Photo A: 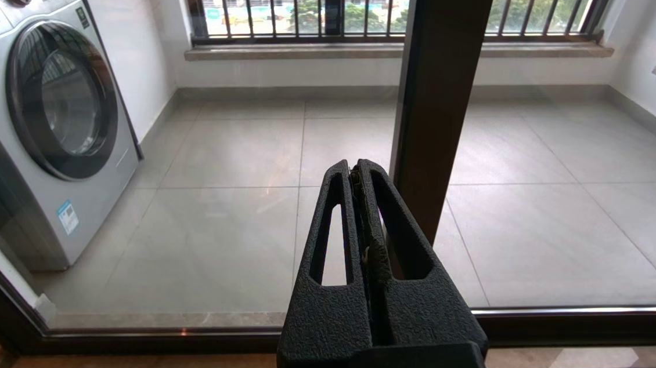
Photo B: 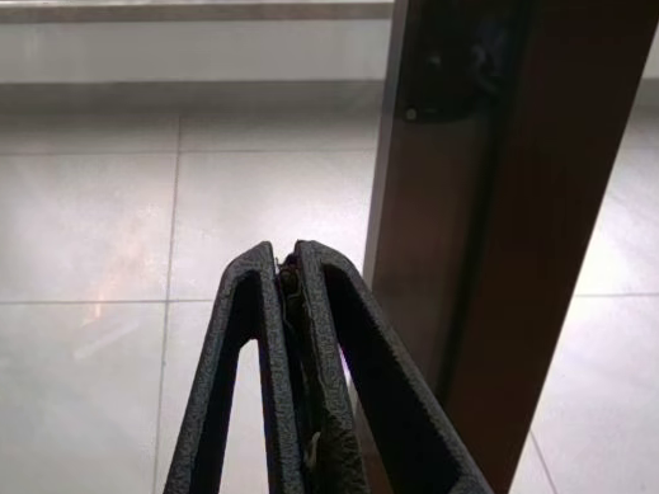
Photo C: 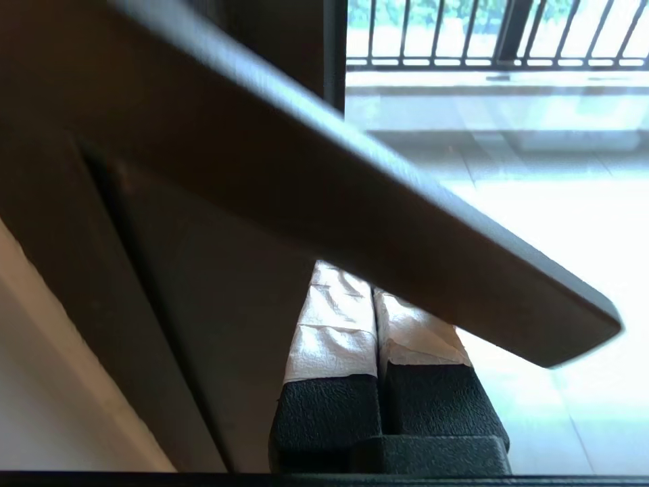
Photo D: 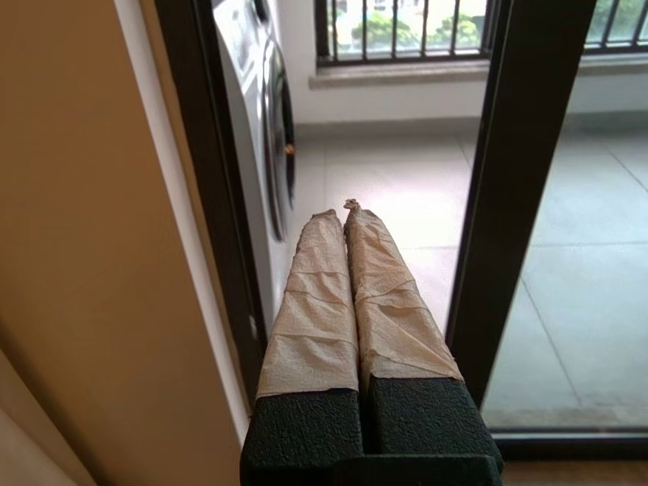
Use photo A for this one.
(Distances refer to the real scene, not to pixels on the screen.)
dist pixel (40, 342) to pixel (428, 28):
123 cm
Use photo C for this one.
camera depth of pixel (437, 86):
187 cm
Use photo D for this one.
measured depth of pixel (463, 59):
227 cm
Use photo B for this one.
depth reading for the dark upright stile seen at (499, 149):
56 cm
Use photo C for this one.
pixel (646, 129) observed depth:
199 cm
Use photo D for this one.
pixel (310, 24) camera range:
214 cm
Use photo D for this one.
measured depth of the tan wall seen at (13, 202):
55 cm
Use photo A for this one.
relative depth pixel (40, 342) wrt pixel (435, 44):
54 cm
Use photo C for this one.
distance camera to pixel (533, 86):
186 cm
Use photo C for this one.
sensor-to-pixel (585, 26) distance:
179 cm
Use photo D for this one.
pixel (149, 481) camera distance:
100 cm
